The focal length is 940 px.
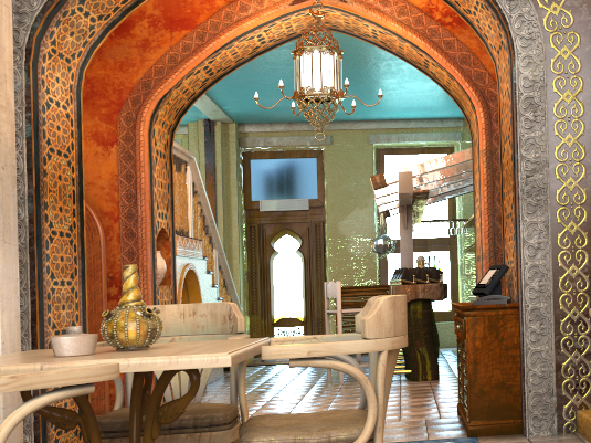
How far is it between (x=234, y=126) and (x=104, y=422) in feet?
46.3

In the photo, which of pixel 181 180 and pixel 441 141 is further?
pixel 441 141

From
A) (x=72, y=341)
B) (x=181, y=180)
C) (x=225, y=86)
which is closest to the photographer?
(x=72, y=341)

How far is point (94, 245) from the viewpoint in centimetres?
1077

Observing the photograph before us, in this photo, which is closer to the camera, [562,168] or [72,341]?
[72,341]

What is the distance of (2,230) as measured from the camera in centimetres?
543

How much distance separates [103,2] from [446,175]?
19.7 ft

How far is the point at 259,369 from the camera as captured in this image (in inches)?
611

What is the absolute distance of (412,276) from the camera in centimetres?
1182

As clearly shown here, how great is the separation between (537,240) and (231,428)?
3.40 metres

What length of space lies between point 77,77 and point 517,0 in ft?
12.4

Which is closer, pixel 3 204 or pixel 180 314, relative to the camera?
pixel 180 314

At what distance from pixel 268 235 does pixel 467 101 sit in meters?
8.45

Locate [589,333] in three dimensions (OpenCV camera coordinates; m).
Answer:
(2.28, 0.87, 7.05)

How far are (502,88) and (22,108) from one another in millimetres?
3718

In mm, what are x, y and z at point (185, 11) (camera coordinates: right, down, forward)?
(-1161, -2249, 10873)

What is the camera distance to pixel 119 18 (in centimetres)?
871

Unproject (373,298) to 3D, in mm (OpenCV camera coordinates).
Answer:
(350, 342, 4195)

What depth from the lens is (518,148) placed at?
712 centimetres

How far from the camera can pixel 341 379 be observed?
1226cm

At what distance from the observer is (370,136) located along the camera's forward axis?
60.1ft

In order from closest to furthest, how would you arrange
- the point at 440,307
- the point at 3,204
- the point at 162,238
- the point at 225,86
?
the point at 3,204
the point at 162,238
the point at 225,86
the point at 440,307

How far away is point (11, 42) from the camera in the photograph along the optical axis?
18.7 feet
